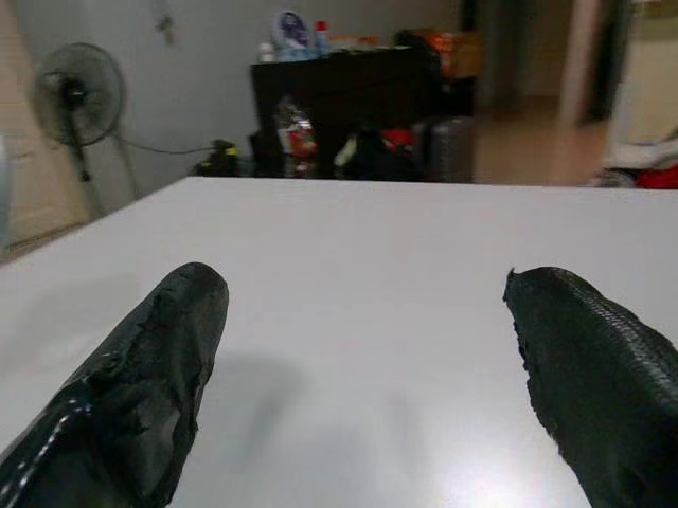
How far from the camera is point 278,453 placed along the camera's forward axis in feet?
0.825

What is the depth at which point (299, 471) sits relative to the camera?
23.9 cm

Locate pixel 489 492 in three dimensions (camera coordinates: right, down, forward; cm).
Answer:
(7.5, 12.2, 21.5)

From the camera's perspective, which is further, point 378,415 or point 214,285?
point 378,415

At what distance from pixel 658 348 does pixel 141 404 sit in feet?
0.255

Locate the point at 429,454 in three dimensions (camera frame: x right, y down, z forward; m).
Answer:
(0.050, 0.114, 0.239)

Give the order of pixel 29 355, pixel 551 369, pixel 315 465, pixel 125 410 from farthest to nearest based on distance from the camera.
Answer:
pixel 29 355 > pixel 315 465 > pixel 551 369 > pixel 125 410

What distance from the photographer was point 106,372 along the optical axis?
0.201ft

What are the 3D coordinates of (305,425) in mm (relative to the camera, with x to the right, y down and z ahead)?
(-21, 109, 267)

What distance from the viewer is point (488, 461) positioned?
0.755ft

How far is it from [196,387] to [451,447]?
20.3 centimetres

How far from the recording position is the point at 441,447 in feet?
0.793

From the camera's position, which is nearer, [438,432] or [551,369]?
[551,369]

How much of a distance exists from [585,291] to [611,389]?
1.9 cm

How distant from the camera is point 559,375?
7.9 centimetres

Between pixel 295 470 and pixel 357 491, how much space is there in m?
0.038

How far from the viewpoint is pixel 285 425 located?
0.269 m

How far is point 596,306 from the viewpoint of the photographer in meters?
0.075

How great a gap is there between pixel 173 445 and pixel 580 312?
73 mm

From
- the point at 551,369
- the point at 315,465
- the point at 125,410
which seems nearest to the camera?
the point at 125,410

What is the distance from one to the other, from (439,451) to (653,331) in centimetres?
19.8

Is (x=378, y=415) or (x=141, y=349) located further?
(x=378, y=415)

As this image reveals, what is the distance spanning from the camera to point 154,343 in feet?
0.223
